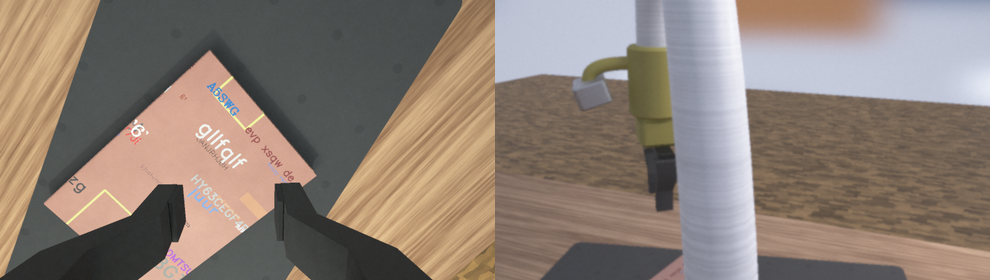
The book at (195, 153) lies at roughly 24 cm from the camera.
From the viewpoint of this photo, the spot at pixel (62, 40) is 23 cm away.
The range from the camera to the spot at pixel (448, 80) is 24 cm.
The spot at pixel (317, 30) has a depth from the camera of 23 cm.
The scene depth at the spot at pixel (138, 105) is 24 cm.
The distance between the lens and the spot at pixel (397, 119) is 25 cm.
